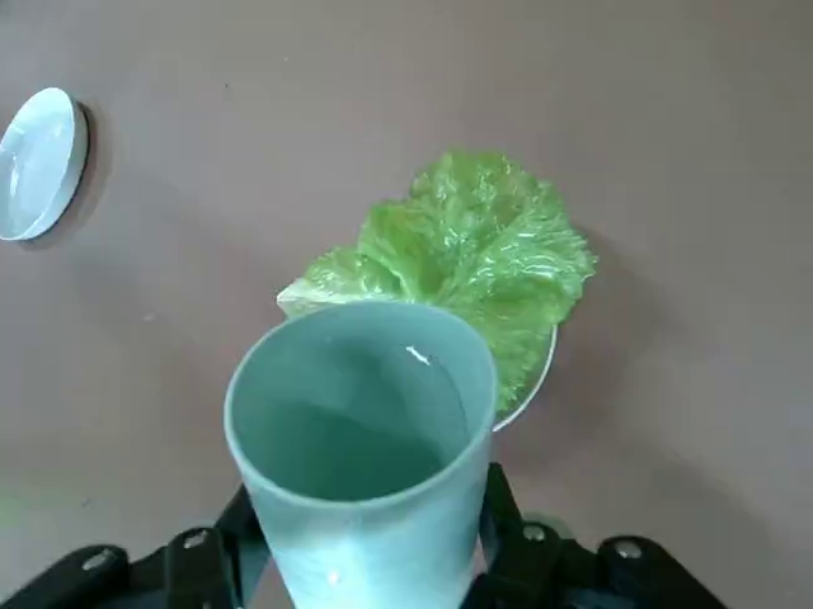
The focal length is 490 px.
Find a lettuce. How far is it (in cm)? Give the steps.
Position in the image: (470, 273)
Edge pixels: (365, 219), (558, 324)
Span in pixels = √((558 - 365)² + (324 - 219)²) = 220 px
True span ≈ 10.4 cm
Distance from the camera = focal length × true span / span in pixels = 490 × 10.4 / 220 = 23.2 cm
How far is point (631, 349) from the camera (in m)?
0.251
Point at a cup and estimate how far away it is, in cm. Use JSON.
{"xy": [361, 470], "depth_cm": 16.3}
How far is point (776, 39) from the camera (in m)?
0.244
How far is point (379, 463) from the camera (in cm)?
16.3
